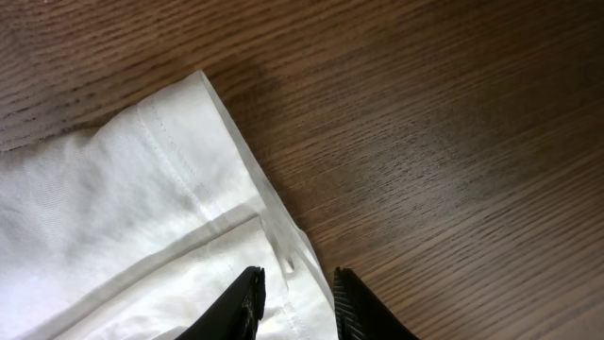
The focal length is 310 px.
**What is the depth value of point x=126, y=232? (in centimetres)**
About 13 centimetres from the camera.

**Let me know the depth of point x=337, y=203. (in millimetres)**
161 millimetres or so.

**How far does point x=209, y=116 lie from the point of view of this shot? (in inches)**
5 inches or so.

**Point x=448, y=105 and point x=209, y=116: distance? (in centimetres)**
That's roughly 12 centimetres.

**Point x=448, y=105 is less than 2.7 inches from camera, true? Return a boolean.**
false

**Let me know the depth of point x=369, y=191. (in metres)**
Somewhere near 0.16 metres.

